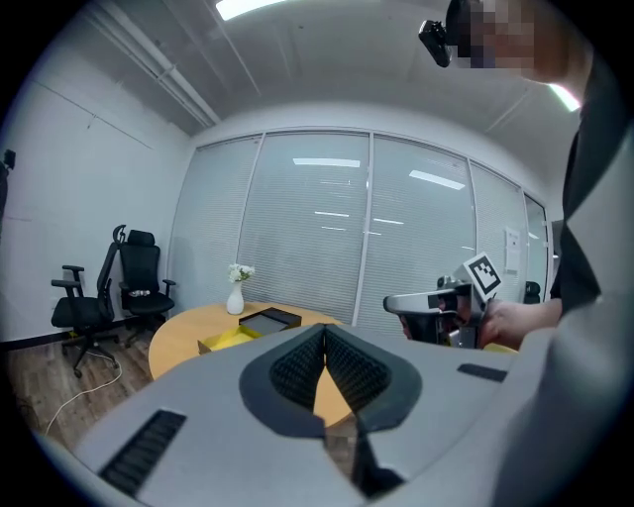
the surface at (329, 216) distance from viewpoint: 3.9 feet
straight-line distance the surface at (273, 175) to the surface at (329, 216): 2.2 feet
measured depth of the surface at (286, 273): 4.0 feet
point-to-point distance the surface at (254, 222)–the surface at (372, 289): 3.9 feet
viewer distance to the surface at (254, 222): 4.2 feet
